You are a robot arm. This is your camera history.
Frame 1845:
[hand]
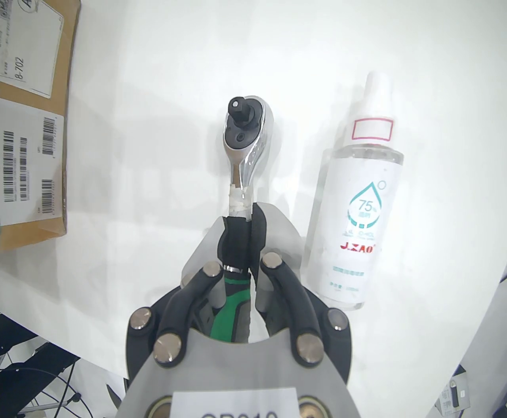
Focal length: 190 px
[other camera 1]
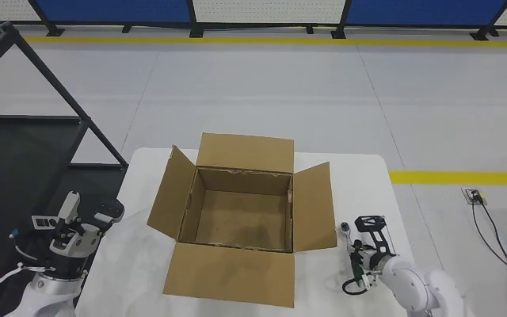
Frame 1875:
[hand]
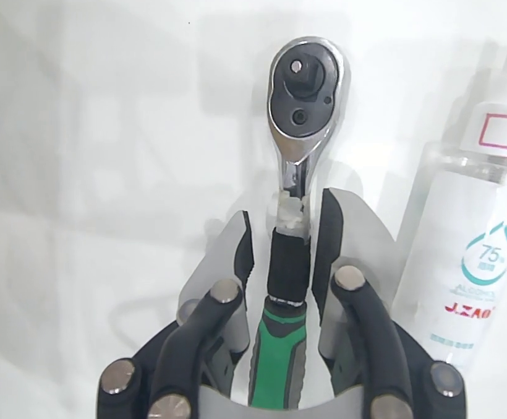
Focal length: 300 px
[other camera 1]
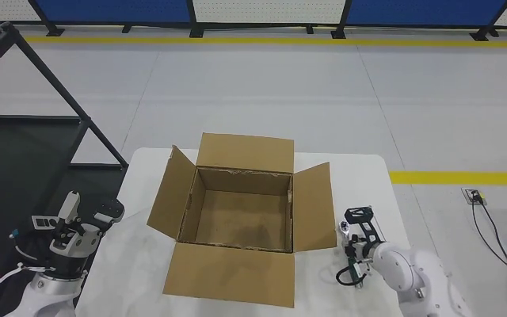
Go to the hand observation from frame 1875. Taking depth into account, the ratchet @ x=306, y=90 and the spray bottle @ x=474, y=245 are 8 centimetres apart.
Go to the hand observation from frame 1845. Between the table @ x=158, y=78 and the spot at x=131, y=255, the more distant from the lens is the spot at x=131, y=255.
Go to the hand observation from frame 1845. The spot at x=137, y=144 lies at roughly 16 centimetres from the camera.
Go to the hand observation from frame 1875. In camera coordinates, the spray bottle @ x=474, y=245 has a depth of 10 centimetres.
